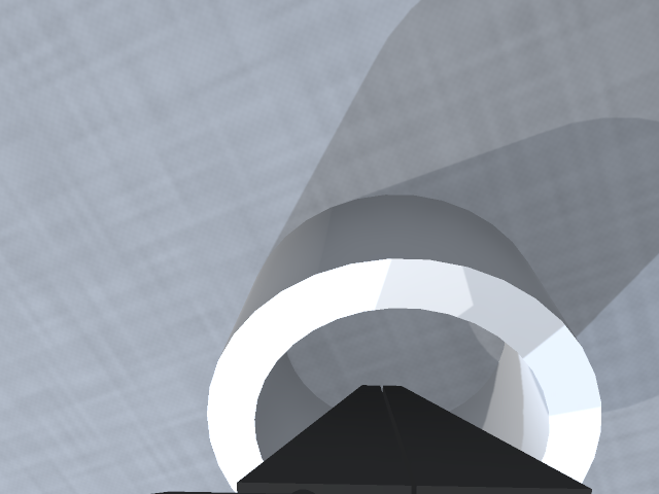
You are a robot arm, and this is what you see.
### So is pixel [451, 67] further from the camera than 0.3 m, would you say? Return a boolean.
False

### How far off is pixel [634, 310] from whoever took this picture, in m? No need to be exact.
0.17 m

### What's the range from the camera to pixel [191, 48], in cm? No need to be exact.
15 cm

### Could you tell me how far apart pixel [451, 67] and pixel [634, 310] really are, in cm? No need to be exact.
10 cm

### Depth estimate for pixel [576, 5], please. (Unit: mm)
139 mm

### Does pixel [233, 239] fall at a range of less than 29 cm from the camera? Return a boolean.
True

